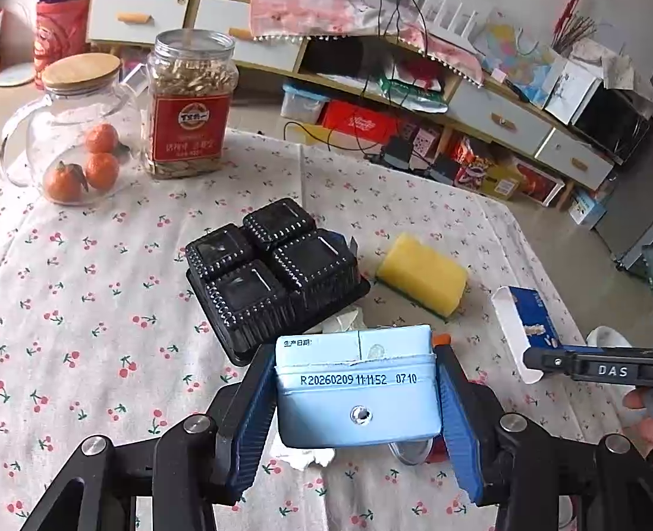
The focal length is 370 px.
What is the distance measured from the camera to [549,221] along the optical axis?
148.8 cm

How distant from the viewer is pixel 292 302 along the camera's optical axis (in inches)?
9.28

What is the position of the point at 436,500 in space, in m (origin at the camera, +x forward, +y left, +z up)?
(0.226, -0.079, -0.179)

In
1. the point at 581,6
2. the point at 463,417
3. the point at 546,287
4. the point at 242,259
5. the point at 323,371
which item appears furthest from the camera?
the point at 581,6

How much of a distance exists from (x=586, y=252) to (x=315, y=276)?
173.9 cm

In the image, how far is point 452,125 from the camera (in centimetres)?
124.7

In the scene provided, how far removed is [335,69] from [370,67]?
154 millimetres

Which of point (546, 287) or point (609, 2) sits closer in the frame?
point (546, 287)

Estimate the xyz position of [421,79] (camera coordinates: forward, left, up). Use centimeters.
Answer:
(116.9, -33.3, 67.6)

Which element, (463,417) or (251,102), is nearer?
(463,417)

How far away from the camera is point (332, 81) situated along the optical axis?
3.644ft

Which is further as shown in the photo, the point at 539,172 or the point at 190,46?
the point at 539,172

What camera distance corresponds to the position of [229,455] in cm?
6.8

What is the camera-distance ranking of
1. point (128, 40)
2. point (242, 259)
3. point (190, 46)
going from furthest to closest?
point (128, 40) > point (190, 46) > point (242, 259)

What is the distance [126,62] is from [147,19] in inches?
8.25

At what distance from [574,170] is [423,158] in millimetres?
761

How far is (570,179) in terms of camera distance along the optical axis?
4.692ft

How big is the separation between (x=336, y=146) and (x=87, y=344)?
1104 mm

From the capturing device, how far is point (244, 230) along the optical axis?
0.289 meters

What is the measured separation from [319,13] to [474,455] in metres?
1.199

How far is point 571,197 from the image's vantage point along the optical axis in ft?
5.353

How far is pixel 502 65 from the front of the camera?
122.9cm

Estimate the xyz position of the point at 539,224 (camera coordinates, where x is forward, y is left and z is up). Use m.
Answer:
(1.410, -0.939, 0.180)
